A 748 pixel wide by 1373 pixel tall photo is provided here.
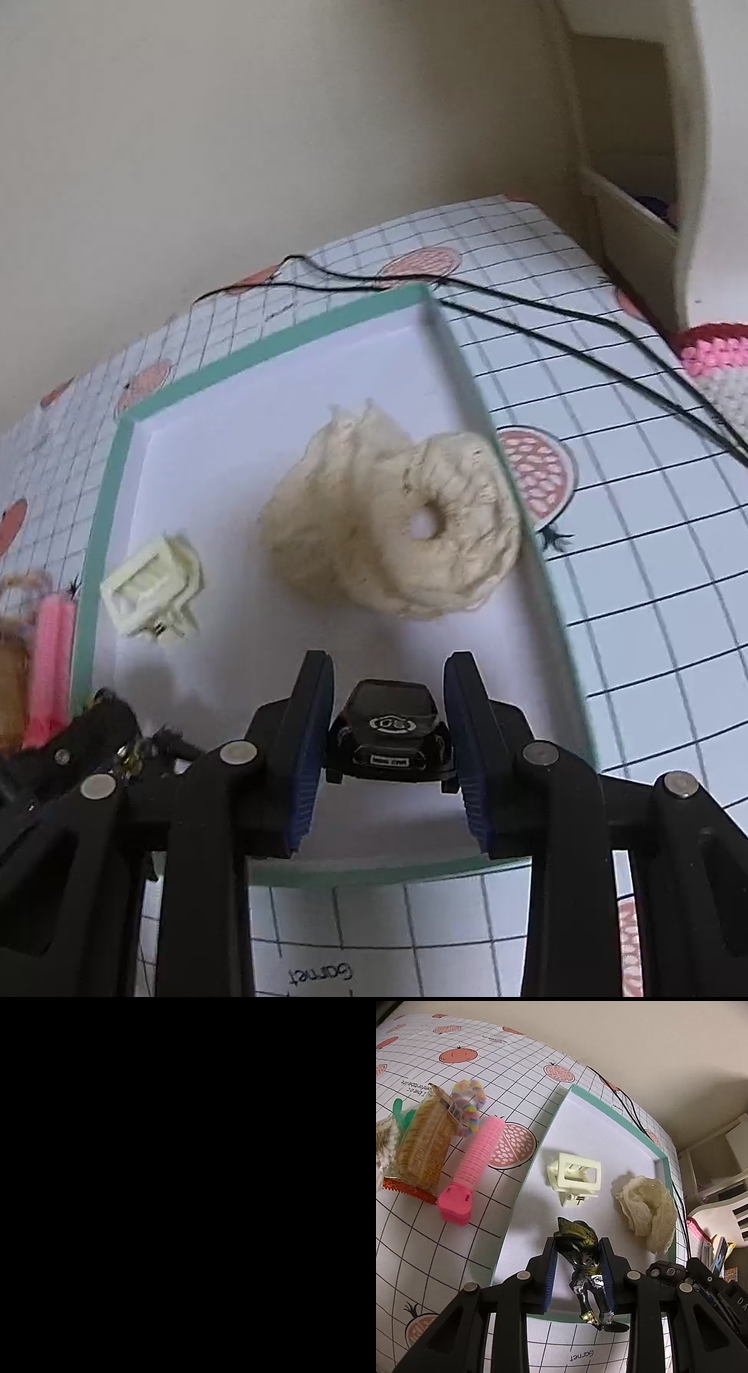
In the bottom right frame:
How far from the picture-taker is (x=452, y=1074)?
17.9 centimetres

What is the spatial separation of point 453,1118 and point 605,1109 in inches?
8.93

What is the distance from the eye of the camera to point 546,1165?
192mm

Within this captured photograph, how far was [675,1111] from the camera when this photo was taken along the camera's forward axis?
0.418m

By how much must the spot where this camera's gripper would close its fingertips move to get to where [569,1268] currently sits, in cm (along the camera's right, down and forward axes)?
(-0.3, 3.6, 3.0)

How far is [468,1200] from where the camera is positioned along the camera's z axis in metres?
0.118

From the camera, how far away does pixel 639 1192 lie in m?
0.235

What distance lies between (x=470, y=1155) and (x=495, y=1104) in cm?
10.1

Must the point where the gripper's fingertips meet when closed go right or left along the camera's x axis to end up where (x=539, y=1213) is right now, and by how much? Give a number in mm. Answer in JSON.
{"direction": "left", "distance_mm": 32}

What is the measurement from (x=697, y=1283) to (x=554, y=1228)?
0.545ft

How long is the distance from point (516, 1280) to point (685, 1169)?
58.5 centimetres

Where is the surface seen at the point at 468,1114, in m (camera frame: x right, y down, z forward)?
(-0.084, -0.065, 0.131)

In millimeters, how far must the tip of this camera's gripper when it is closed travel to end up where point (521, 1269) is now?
55

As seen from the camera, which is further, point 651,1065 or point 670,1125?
point 670,1125

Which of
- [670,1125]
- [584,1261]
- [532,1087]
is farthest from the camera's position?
[670,1125]

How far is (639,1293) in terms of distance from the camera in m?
0.059

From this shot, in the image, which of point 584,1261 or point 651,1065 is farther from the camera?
point 651,1065

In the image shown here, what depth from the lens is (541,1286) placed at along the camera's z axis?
7.1cm

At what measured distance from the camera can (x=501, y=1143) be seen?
0.588 ft

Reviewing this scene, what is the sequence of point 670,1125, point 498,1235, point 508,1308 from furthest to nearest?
1. point 670,1125
2. point 498,1235
3. point 508,1308

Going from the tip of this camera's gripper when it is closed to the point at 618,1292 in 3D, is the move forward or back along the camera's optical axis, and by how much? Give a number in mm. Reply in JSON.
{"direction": "back", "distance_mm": 61}

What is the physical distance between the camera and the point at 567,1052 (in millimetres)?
359

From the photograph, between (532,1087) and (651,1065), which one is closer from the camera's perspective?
(532,1087)

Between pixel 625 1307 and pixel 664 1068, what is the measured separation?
0.520 meters

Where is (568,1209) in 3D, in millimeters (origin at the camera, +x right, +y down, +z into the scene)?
(6, 24, 183)

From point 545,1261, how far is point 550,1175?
107mm

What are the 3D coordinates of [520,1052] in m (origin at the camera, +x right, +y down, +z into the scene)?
(-0.091, -0.273, 0.270)
